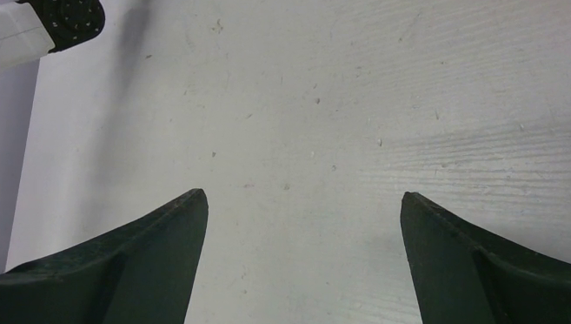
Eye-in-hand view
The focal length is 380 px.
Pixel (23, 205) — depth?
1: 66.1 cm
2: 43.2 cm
1
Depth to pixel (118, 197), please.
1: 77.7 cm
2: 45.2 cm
2
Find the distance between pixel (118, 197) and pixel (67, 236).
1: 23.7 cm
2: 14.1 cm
2
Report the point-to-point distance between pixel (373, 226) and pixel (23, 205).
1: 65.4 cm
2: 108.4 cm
1
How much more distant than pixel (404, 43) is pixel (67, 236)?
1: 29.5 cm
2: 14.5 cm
1
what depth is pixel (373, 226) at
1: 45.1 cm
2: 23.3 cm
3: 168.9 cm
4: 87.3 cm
2
